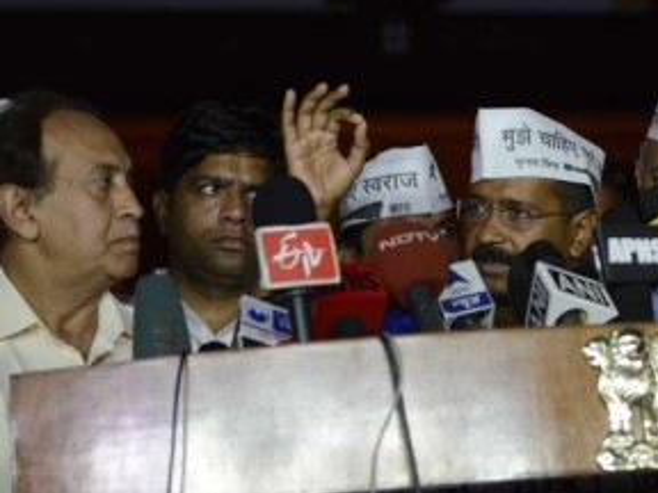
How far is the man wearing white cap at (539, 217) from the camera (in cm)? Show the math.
Edge pixels: (539, 112), (496, 326)
Actual span across the view ≈ 37.9 cm
Apparent span = √((539 - 496)² + (326 - 112)²) = 218 px
Focal length ≈ 2110 px
Distance = focal length × actual span / apparent span = 2110 × 37.9 / 218 = 366.8 cm
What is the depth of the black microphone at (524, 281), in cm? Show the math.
Edge pixels: (559, 250), (511, 314)
Actual span across the view ≈ 8.9 cm
Apparent span = √((559 - 511)² + (314 - 250)²) = 80 px
Distance = focal length × actual span / apparent span = 2110 × 8.9 / 80 = 234.7 cm
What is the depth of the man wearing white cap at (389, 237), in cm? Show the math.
Edge pixels: (395, 147), (405, 331)
Actual span across the view ≈ 36.1 cm
Apparent span = √((405 - 395)² + (331 - 147)²) = 184 px
Distance = focal length × actual span / apparent span = 2110 × 36.1 / 184 = 414.0 cm
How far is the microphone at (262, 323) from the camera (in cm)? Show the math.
Edge pixels: (238, 320), (291, 320)
Actual span across the view ≈ 6.3 cm
Apparent span = 291 - 238 = 53 px
Distance = focal length × actual span / apparent span = 2110 × 6.3 / 53 = 250.8 cm
